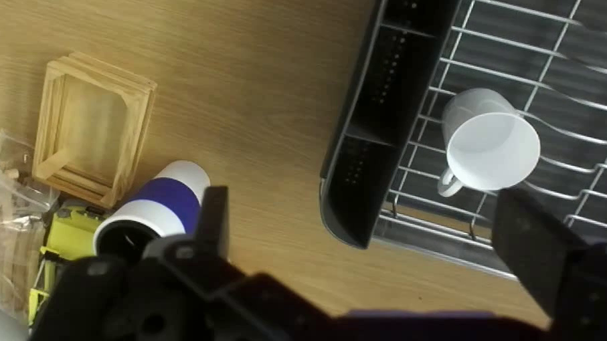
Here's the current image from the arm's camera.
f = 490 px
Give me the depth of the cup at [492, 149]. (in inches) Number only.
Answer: 17.0
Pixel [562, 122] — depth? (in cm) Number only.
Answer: 50.7
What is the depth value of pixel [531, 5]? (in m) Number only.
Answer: 0.462
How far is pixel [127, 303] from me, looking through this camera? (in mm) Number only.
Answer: 107
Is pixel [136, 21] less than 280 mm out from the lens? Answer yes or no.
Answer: No
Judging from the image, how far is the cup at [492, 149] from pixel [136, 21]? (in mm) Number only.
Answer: 407
